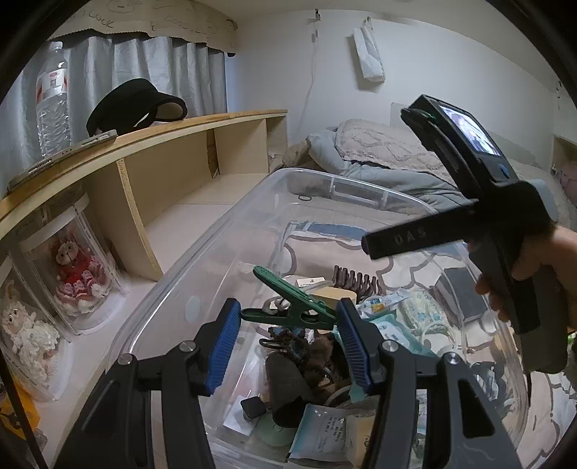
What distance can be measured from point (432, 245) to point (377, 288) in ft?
0.887

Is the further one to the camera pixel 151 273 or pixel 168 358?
pixel 151 273

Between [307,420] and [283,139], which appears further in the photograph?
[283,139]

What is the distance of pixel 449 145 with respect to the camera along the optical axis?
0.101 meters

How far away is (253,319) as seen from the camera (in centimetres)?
11.7

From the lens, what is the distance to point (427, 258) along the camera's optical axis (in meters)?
0.462

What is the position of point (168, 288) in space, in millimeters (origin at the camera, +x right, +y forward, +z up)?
(-71, 118, -25)

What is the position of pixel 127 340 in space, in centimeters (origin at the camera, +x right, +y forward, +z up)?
(-8.9, 9.2, -5.2)

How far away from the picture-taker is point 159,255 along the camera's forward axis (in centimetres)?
46.4

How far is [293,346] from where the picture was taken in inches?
10.02

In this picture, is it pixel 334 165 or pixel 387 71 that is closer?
pixel 334 165

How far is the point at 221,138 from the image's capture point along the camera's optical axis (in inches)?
34.43

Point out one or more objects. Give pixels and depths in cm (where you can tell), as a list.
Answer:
- green plastic clothes clip [292,309]: 11.2 cm
- water bottle [52,101]
- black visor [137,104]: 26.2 cm
- wooden shelf [180,126]: 36.5 cm
- clear plastic bin [324,178]

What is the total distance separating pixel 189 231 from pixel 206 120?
0.291m

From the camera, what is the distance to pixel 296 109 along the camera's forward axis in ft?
3.388

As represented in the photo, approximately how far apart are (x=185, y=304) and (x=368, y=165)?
2.462 ft

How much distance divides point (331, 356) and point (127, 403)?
264 millimetres

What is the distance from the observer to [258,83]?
979 millimetres
